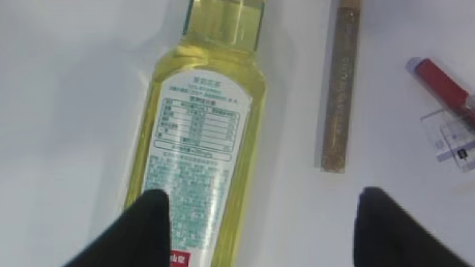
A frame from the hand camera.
Where does the bottle at (206,95) sit laterally compared with the fingertips in millimeters? Something like 26 millimetres to the left.
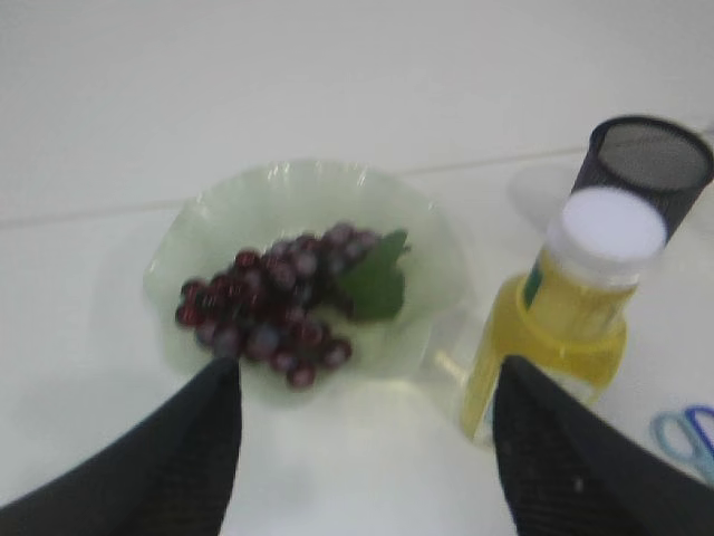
Where does the bottle sit laterally compared with the fingertips in millimeters? Something like 84 millimetres to the right.
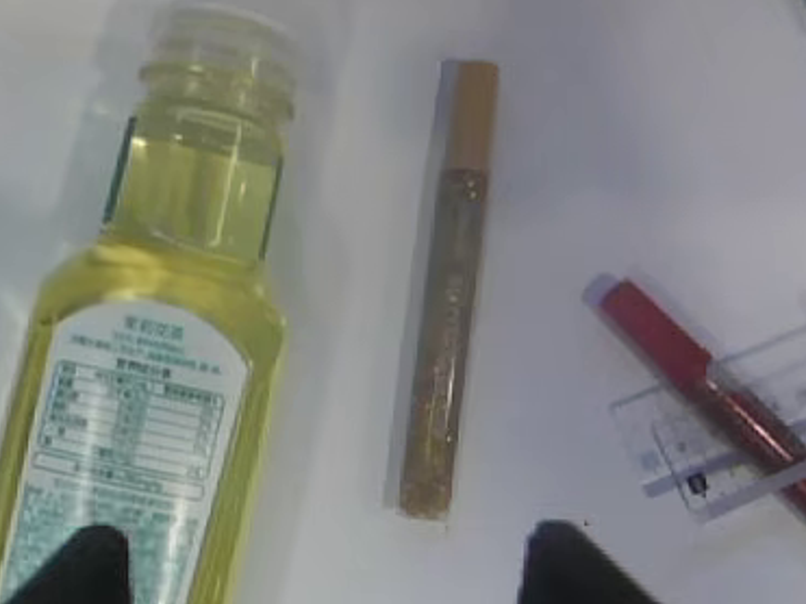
Where does the bottle at (155,340) sit laterally compared with the fingertips in millimeters? Something like 37 millimetres to the left.
